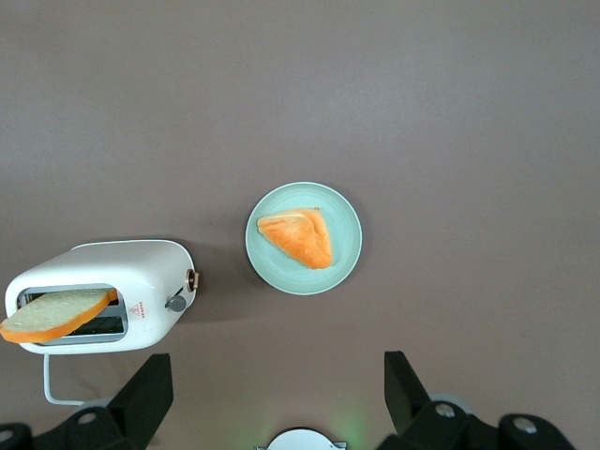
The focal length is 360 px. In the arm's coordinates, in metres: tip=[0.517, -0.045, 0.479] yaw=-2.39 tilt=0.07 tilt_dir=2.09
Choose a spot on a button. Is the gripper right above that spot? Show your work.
Button: pixel (175, 303)
Where the gripper would land: (304, 201)
Offset right in the image ≈ -0.181 m
Offset up in the image ≈ -0.122 m
Image right, in the arm's axes = (cos(yaw), sin(yaw)) = (cos(-2.39), sin(-2.39)) = (-0.731, -0.683)
Image up, in the arm's axes = (-sin(yaw), cos(yaw)) = (0.683, -0.731)
Move = offset right · image right + offset up · image up = -0.181 · (-0.731, -0.683) + (-0.122) · (0.683, -0.731) = (0.049, 0.213) m
New position = tip + move = (0.517, -0.045) + (0.049, 0.213) = (0.566, 0.168) m
Distance to move = √(0.049² + 0.213²) = 0.219 m
Lined up (within 0.02 m)? 0.219 ≥ 0.02, so no
